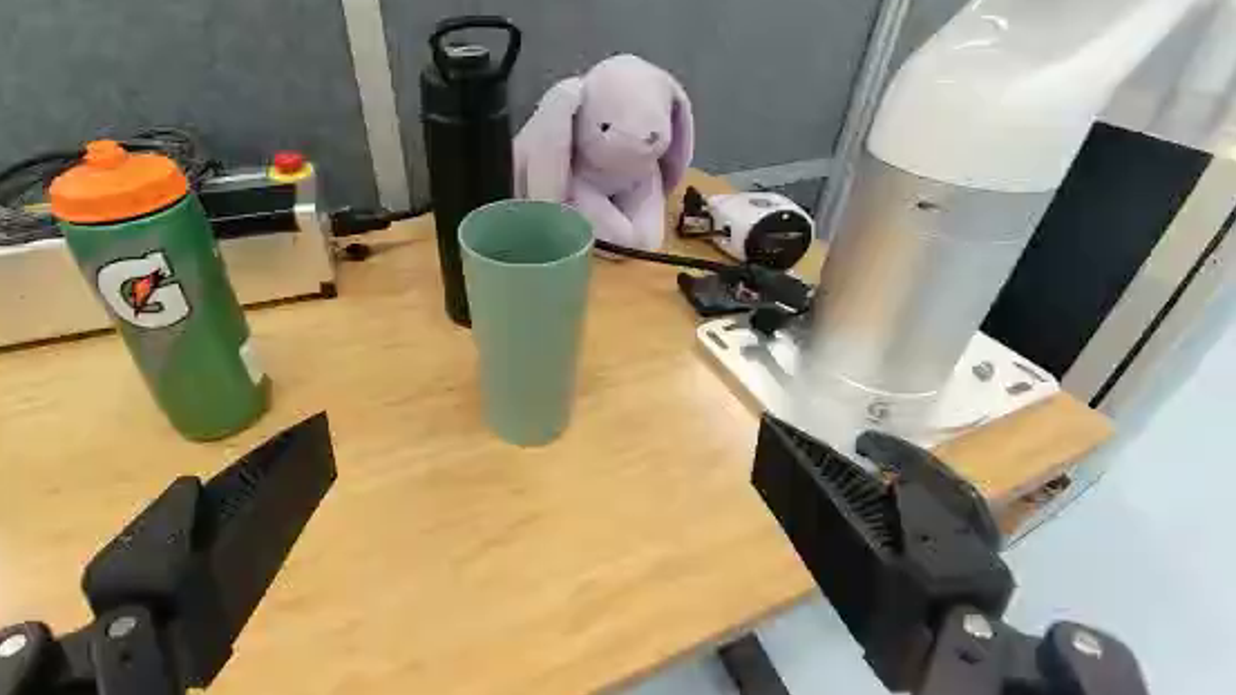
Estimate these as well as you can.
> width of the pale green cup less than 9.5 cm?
Yes
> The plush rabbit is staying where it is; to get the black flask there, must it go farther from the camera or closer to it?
Farther
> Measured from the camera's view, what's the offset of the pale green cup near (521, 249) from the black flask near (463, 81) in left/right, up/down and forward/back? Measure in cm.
4.1 cm to the right / 11.9 cm down / 0.7 cm forward
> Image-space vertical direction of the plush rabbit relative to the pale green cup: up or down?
Up
